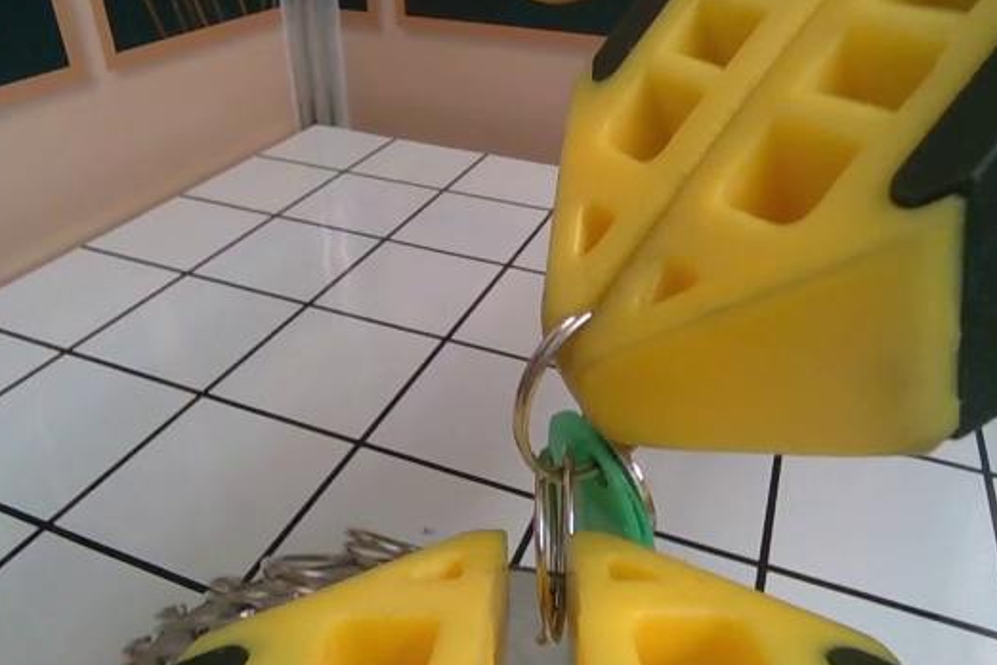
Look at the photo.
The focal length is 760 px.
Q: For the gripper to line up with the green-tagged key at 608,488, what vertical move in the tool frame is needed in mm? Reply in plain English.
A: In the eye-in-hand camera, the up/down gap between the gripper's aim and the green-tagged key at 608,488 is 9 mm up.
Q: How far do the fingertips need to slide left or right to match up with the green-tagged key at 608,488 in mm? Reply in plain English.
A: The arm's lateral step to align the jaws with the green-tagged key at 608,488 is 9 mm right.
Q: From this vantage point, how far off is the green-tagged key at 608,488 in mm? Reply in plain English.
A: The green-tagged key at 608,488 has a depth from the camera of 93 mm.
